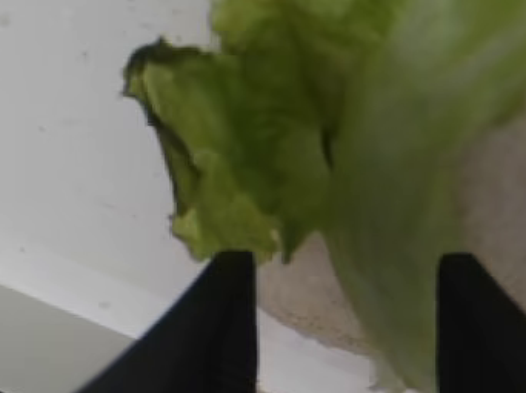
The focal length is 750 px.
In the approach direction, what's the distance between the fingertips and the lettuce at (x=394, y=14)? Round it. Estimated 1 in.
